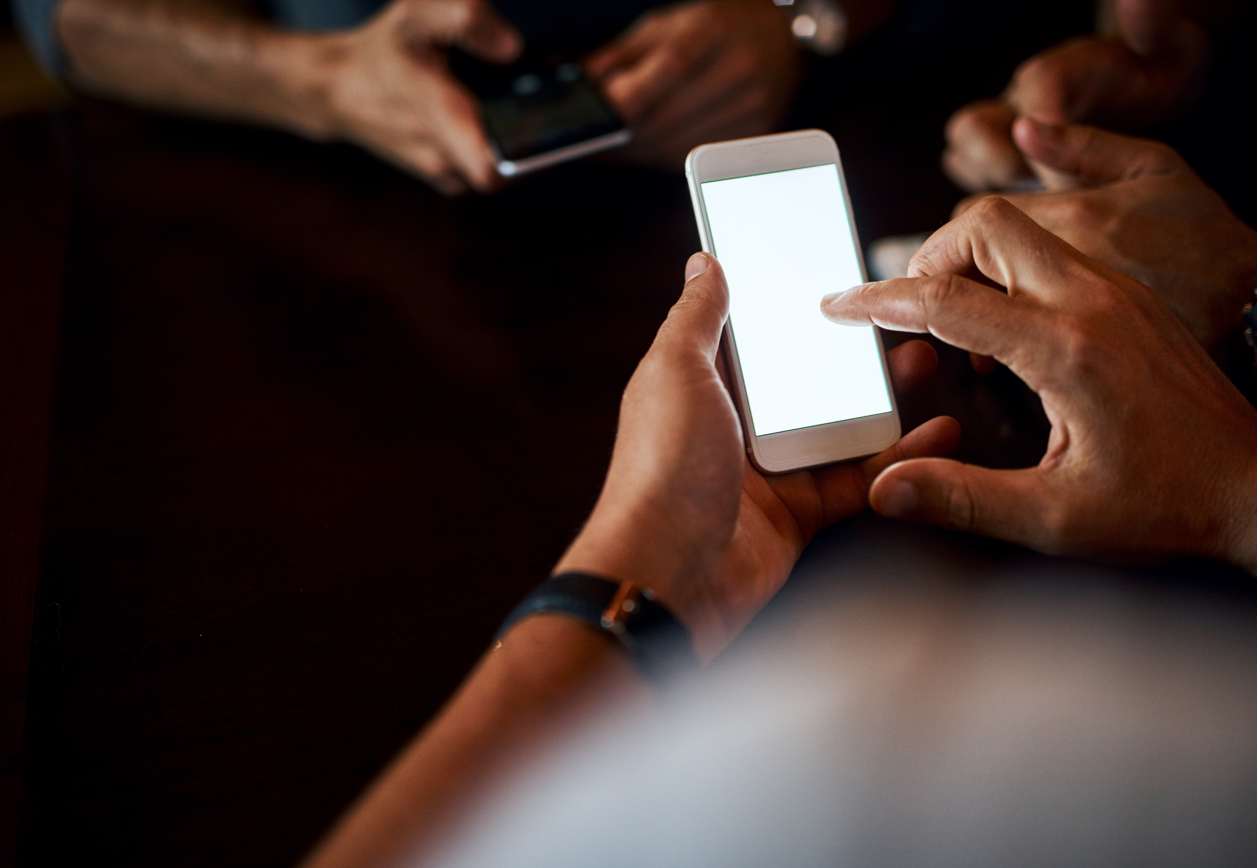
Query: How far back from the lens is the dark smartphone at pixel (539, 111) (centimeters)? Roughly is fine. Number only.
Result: 49
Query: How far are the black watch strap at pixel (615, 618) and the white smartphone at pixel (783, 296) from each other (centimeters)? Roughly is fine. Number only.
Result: 16
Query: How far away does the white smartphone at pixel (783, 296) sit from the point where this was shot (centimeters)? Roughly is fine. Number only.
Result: 36
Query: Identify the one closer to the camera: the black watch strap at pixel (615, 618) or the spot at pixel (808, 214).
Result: black watch strap at pixel (615, 618)
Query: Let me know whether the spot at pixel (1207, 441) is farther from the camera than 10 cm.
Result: yes
